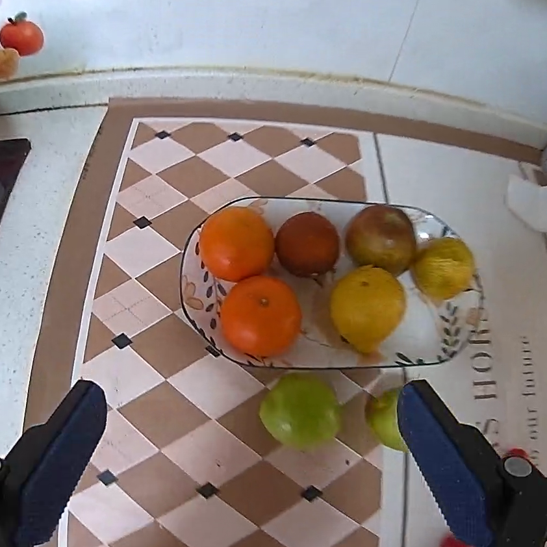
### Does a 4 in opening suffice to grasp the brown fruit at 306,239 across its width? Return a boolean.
True

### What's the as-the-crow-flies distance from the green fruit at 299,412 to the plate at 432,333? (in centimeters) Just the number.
15.4

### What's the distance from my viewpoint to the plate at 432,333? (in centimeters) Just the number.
33.2

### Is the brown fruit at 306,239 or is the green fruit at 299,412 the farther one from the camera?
brown fruit

